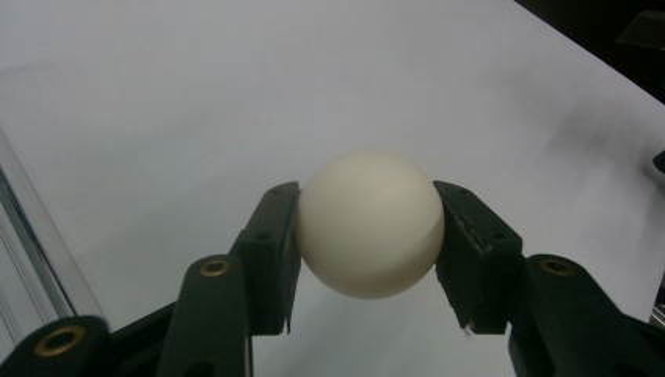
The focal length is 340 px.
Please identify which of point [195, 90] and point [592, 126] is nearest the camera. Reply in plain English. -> Point [195, 90], I think.
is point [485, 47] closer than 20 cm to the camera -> no
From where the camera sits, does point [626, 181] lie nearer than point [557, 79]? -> yes
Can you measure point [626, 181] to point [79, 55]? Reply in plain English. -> Around 46.0 cm.
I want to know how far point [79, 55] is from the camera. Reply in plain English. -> Estimated at 22.2 cm.
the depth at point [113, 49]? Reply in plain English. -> 23.3 cm, roughly.
